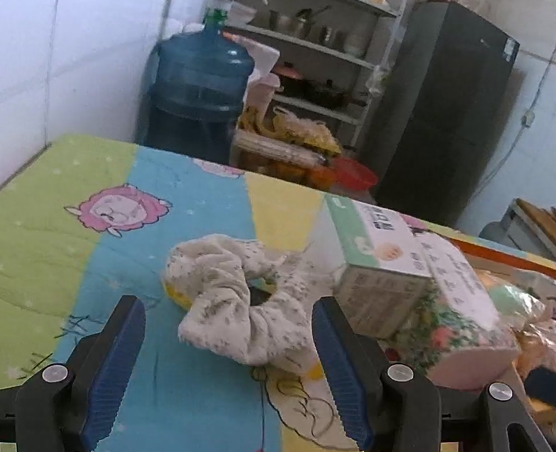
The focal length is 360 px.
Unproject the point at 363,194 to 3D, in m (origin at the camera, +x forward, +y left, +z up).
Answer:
(1.251, -0.309, 0.112)

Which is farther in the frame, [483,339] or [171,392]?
[483,339]

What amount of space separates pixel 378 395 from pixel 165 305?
176 mm

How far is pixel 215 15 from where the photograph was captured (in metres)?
0.799

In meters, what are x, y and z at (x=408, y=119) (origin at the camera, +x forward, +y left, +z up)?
(1.832, -0.739, 0.581)

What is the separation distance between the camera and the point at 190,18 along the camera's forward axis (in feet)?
3.810

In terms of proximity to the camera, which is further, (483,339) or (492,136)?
(492,136)

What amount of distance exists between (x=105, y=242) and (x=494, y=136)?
2.448 metres

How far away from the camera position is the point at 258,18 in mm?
1792

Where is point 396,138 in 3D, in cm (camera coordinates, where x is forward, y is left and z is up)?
(193.5, -69.1, 49.5)

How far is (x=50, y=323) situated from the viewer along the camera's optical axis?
0.176 meters

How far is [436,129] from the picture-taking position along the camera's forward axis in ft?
6.111

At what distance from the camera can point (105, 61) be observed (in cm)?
49.2

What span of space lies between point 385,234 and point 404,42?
222.3 centimetres

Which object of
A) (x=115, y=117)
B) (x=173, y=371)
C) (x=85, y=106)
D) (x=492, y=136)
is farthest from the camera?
(x=492, y=136)

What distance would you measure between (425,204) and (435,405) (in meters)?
2.268

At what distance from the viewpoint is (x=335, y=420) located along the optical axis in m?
0.188

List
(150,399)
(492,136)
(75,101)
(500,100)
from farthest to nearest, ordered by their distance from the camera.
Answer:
(492,136) → (500,100) → (75,101) → (150,399)

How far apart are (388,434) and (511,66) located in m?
2.280

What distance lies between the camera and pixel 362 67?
2.088m

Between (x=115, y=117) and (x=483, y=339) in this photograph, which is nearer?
(x=483, y=339)

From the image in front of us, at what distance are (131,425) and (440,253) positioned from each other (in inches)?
9.98

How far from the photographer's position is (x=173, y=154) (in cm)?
40.1
